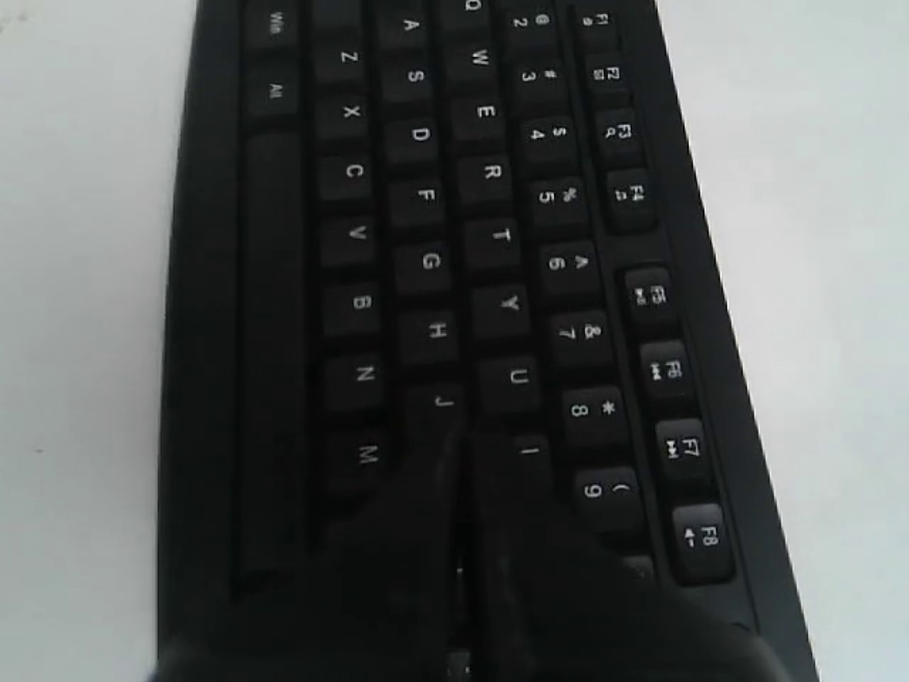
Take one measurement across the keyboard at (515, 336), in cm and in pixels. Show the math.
Physical size ≈ 14.2 cm
Edge pixels: (167, 330), (734, 340)
Apparent size = √((734 - 167)² + (340 - 330)²) = 567 px
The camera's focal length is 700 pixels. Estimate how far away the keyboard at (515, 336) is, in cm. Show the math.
Distance from the camera = focal length × physical size / apparent size = 700 × 14.2 / 567 = 17.5 cm
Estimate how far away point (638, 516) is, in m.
0.155
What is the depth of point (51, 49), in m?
0.226
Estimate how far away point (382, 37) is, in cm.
20.3
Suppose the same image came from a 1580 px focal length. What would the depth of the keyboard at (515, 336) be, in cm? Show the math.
Distance from the camera = focal length × physical size / apparent size = 1580 × 14.2 / 567 = 39.6 cm
